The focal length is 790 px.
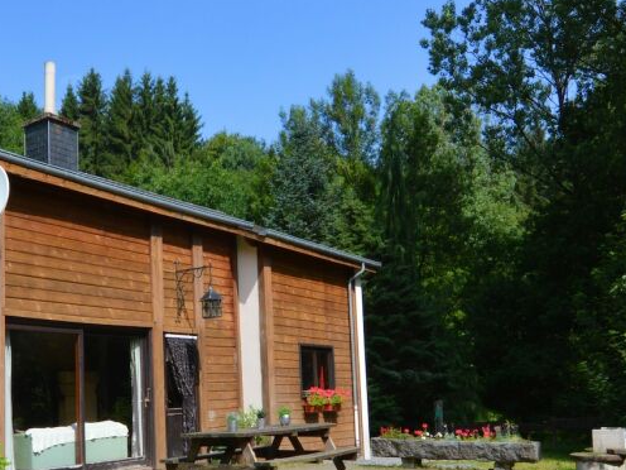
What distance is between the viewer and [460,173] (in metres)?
31.8

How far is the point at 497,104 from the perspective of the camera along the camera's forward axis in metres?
28.0

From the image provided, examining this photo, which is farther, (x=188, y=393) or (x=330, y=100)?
(x=330, y=100)

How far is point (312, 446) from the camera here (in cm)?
1556

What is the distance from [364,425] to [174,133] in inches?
1398

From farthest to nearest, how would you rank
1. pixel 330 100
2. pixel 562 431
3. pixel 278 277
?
pixel 330 100 > pixel 562 431 > pixel 278 277

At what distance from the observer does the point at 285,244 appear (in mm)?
14933

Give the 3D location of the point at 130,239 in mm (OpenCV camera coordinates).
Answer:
(-2781, 72, 11655)

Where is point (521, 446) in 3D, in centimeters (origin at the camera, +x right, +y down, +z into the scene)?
(345, 359, 1358)

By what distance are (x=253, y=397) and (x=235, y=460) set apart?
1.63 metres

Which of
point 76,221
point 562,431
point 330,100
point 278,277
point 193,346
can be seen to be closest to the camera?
point 76,221

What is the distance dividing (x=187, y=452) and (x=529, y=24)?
2026 centimetres

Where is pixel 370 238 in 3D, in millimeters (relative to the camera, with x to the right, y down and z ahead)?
(1740, 157, 25942)

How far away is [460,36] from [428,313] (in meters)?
11.2

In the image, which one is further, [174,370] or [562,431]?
[562,431]

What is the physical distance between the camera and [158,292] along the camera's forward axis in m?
11.9

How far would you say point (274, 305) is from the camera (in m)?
14.7

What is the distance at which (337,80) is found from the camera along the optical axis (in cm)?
4098

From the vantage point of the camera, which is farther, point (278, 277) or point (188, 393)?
point (278, 277)

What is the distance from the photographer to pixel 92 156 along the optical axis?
47.7 m

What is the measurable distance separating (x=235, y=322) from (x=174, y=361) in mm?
1930

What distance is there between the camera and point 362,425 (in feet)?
56.1

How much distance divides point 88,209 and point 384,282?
13191mm
